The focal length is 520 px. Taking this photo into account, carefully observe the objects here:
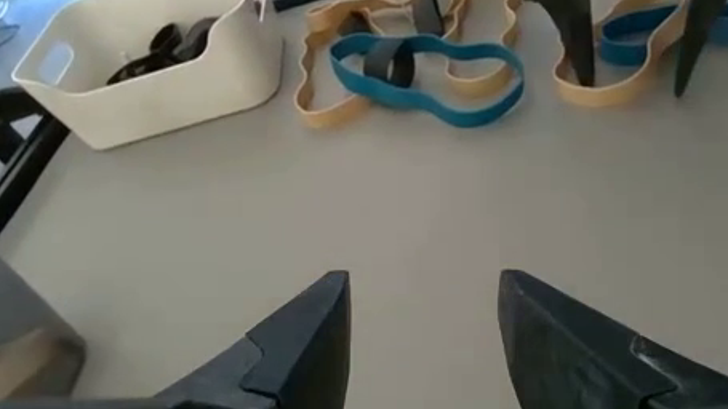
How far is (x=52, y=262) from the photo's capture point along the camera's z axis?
1.198 ft

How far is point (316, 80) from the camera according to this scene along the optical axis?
0.42 meters

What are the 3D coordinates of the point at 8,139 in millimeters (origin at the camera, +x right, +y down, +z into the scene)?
(-336, -61, 494)

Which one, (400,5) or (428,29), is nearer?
(428,29)

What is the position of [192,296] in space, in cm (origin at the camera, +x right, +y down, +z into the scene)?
(-10.1, 5.4, 30.8)

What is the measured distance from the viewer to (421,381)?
23.4 cm

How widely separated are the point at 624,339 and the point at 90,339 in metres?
0.32

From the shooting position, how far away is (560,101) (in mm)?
328

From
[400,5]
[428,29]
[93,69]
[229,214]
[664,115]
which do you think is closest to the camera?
[664,115]

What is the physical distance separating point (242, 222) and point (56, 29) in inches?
11.22

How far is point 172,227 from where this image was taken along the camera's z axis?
354 mm

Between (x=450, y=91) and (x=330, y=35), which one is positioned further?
(x=330, y=35)

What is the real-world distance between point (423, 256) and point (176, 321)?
146mm

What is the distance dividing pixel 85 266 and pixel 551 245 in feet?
0.98

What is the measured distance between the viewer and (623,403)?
60mm

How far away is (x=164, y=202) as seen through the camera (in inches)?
14.79

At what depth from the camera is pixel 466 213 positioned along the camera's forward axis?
291 millimetres

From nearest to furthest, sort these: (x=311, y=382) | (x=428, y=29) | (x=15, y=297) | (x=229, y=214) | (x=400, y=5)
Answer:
(x=311, y=382) < (x=15, y=297) < (x=229, y=214) < (x=428, y=29) < (x=400, y=5)

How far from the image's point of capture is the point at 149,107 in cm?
41.1

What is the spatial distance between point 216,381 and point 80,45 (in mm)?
511

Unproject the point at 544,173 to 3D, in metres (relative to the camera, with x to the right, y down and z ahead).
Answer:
(0.103, -0.018, 0.293)

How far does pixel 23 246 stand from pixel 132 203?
0.09 metres

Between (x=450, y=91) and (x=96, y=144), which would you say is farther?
(x=96, y=144)
